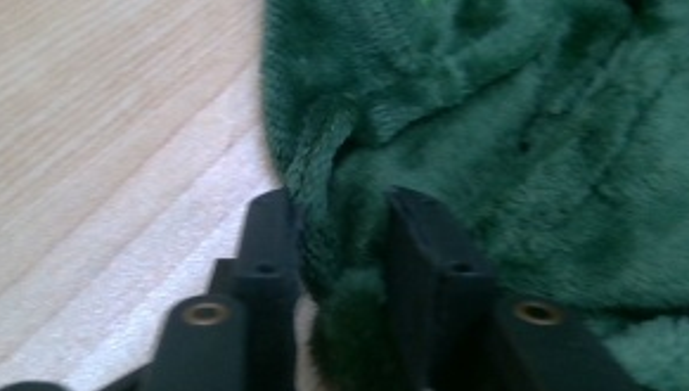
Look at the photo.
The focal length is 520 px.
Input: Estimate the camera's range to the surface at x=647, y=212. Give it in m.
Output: 0.104
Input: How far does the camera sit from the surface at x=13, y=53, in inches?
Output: 4.4
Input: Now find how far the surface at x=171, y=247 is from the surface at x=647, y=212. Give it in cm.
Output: 9.4
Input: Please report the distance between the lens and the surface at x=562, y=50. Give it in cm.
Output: 12.1
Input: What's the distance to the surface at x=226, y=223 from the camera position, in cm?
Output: 11.1
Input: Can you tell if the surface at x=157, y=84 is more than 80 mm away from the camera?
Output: yes
